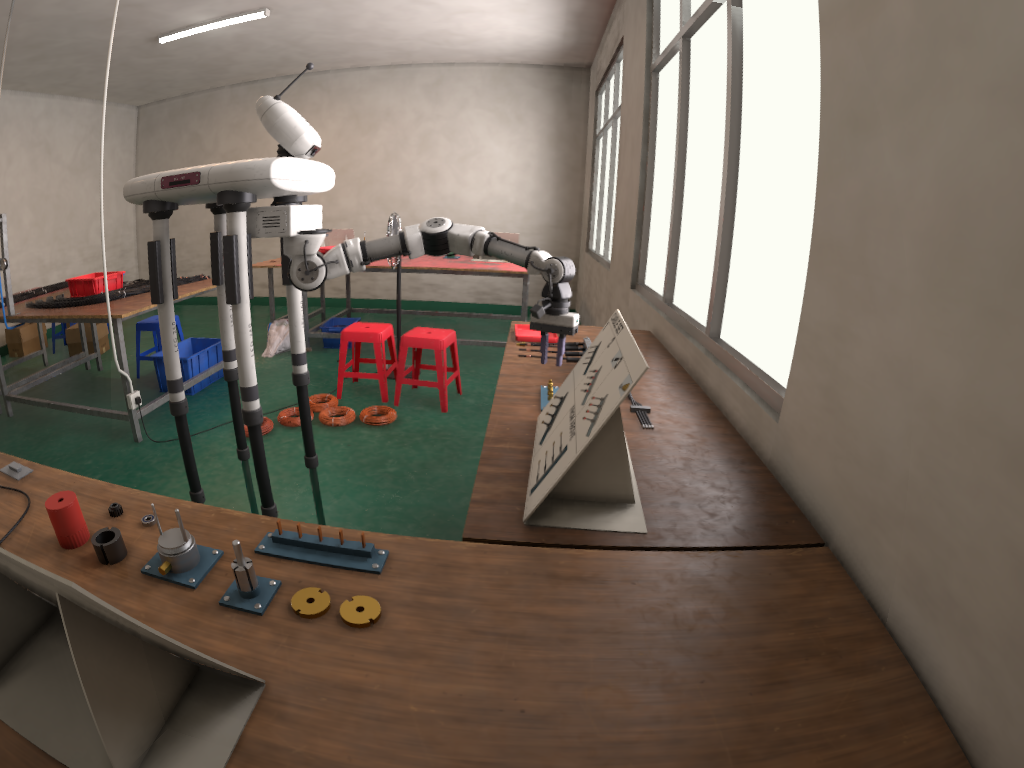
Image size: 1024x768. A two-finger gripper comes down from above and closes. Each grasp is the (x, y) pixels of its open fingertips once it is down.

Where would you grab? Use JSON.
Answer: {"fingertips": [[92, 559], [131, 544]]}

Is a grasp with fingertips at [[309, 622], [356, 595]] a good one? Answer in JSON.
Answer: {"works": false, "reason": "slips"}

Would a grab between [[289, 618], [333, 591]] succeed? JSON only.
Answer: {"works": true}

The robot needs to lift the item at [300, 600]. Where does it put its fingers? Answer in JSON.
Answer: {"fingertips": [[283, 609], [338, 598]]}

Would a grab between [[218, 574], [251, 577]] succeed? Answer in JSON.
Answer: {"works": false, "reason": "misses"}

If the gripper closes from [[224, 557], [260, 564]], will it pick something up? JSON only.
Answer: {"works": true}

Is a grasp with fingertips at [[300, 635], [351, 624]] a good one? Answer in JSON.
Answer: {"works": false, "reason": "finger_hits_object"}

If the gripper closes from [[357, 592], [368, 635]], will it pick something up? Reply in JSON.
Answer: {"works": true}

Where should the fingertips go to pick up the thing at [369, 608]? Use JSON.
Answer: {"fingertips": [[350, 590], [374, 638]]}

